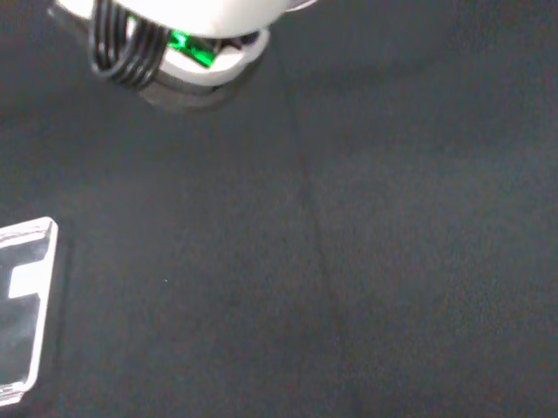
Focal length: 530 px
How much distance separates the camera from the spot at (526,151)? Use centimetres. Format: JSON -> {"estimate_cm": 27.2}
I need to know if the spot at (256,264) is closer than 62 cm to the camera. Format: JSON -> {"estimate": true}
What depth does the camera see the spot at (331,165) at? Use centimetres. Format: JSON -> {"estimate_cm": 29.3}
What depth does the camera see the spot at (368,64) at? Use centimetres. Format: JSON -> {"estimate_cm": 33.5}
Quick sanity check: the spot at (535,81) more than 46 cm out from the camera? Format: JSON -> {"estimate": false}
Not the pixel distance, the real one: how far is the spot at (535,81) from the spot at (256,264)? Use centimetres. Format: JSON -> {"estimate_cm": 18.5}
